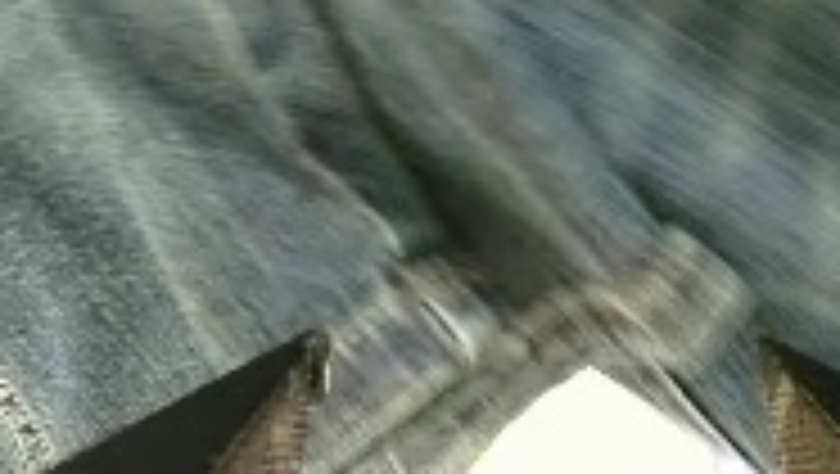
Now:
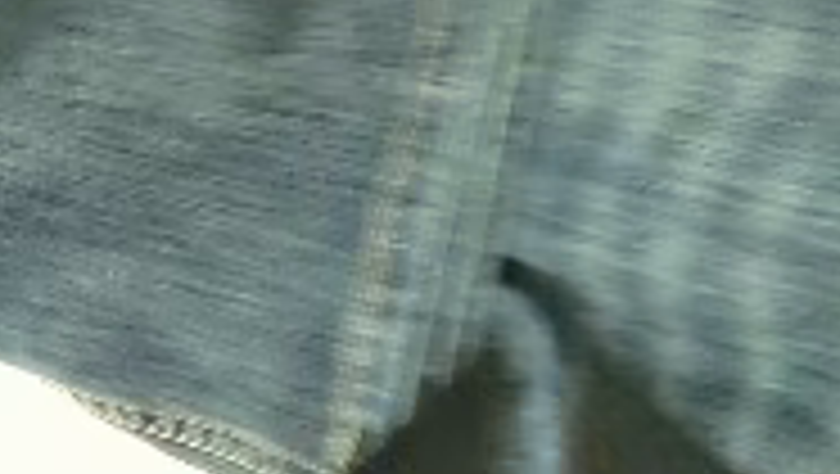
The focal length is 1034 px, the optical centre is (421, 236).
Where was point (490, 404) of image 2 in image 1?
on the gripper
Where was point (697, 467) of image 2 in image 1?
on the gripper
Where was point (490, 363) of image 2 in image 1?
on the gripper
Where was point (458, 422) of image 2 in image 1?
on the gripper
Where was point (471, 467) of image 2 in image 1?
on the gripper
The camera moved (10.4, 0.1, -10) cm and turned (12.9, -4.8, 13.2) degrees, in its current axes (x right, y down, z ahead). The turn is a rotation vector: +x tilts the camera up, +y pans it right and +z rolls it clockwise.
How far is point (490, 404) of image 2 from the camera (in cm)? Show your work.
Same point in image 1: it moves with the camera, so can't triangulate
Estimated depth ≈ 13.6 cm
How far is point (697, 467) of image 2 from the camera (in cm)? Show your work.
Same point in image 1: it moves with the camera, so can't triangulate
Estimated depth ≈ 11.7 cm
